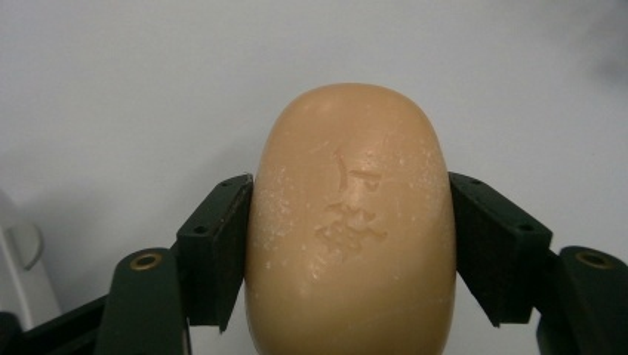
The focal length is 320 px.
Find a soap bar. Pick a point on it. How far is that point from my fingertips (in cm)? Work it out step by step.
Where the fingertips would meet: pixel (341, 199), depth ≈ 11.4 cm
Soap bar: pixel (350, 274), depth ≈ 7.0 cm
Ahead = object depth - fingertip depth = 7.0 - 11.4 = -4.4 cm
Right of the fingertips ≈ -0.2 cm
Down from the fingertips ≈ 1.3 cm
Total distance = sqrt(ahead^2 + right^2 + down^2) = sqrt((-4.4)^2 + (-0.2)^2 + 1.3^2) = 4.6 cm
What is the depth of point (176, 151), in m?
0.188
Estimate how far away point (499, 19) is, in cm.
23.1
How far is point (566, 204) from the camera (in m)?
0.170
